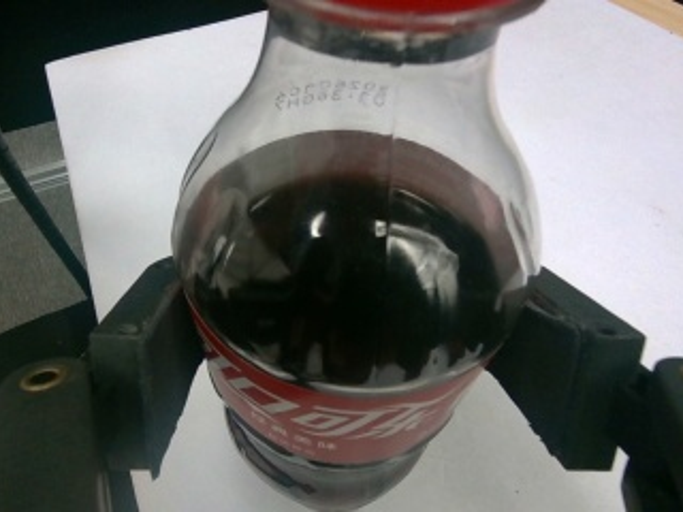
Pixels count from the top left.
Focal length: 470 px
The depth of the cola bottle @ (x=357, y=265) is 6.7 centimeters.
distance from the spot at (x=560, y=363) to the cola bottle @ (x=357, y=265) is roughly 4.2 centimeters
Depth comparison of the spot at (x=453, y=419) and the spot at (x=560, y=363): the farther is the spot at (x=453, y=419).
